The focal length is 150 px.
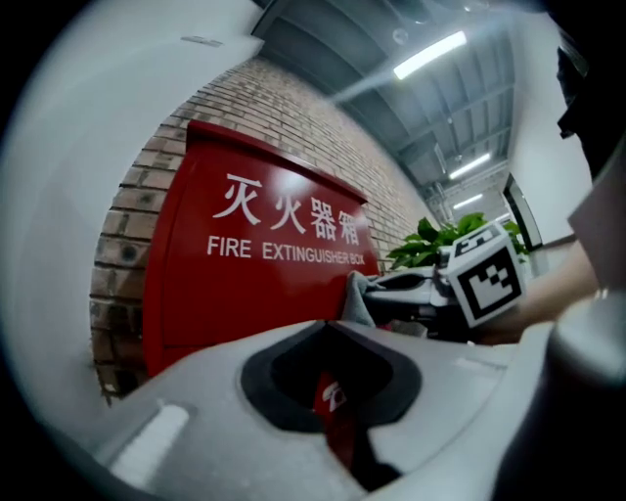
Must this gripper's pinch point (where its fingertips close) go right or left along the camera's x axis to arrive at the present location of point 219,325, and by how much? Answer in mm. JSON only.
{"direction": "left", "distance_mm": 91}

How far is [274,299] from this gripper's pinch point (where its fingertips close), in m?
0.06

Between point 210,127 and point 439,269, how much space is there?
0.33 m

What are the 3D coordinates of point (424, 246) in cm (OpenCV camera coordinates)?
(41.2, -0.4, 50.3)

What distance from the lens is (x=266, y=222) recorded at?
0.522 feet

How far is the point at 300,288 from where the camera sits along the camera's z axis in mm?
162

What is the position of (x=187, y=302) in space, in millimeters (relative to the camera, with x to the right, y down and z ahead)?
(-105, 44, 90)

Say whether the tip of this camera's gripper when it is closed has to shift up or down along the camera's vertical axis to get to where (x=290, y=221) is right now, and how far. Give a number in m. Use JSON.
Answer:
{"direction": "up", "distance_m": 0.085}

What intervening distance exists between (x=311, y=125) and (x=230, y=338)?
3.450 feet

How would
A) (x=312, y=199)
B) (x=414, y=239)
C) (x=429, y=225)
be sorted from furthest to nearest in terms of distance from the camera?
(x=414, y=239), (x=429, y=225), (x=312, y=199)

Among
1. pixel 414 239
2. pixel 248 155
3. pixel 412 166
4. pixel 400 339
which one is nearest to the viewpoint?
pixel 400 339

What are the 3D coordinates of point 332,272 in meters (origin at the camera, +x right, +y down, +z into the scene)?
(0.018, 0.035, 0.200)

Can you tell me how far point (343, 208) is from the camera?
0.27 m

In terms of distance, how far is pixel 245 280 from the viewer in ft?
0.42

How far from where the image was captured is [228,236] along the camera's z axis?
0.13 metres

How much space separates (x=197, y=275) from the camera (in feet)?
0.33

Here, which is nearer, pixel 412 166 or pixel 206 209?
pixel 206 209

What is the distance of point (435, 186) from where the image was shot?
2980mm

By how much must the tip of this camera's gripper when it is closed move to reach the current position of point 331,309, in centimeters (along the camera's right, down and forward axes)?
(0.7, 2.7, 7.0)

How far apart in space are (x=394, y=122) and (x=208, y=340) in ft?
10.57

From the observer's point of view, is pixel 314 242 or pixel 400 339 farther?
pixel 314 242

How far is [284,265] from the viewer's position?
0.517 ft

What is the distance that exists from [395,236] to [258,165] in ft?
3.29

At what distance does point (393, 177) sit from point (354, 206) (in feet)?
5.87

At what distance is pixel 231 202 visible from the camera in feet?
0.46

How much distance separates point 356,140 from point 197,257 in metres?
1.60

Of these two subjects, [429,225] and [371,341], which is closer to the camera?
[371,341]
